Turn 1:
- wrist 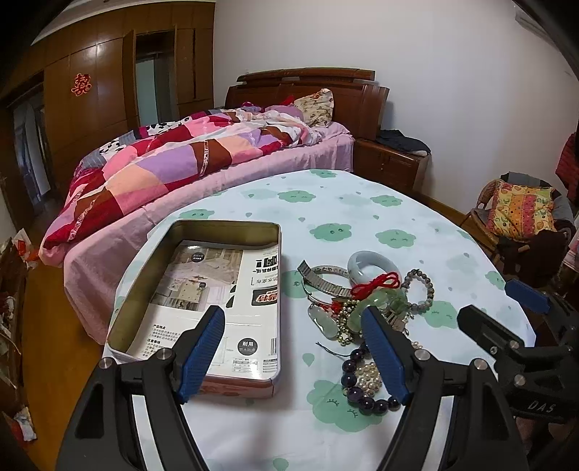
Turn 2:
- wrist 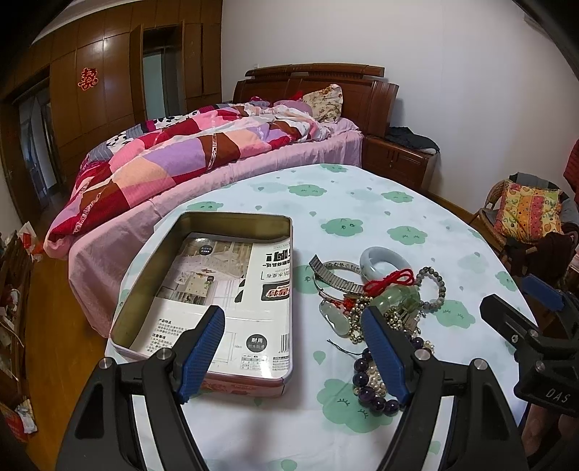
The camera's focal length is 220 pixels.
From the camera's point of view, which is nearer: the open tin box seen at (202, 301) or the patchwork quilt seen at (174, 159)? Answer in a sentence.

It looks like the open tin box is nearer.

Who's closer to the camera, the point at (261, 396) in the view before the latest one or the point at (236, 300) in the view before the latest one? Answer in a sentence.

The point at (261, 396) in the view before the latest one sits closer.

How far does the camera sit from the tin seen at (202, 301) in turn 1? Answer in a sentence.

The depth is 0.226 metres.

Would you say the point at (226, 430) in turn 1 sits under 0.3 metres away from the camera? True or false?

True.

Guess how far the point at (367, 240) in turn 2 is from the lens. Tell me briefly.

Estimated at 0.306 metres.

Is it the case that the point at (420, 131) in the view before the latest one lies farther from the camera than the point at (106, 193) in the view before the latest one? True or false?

True.

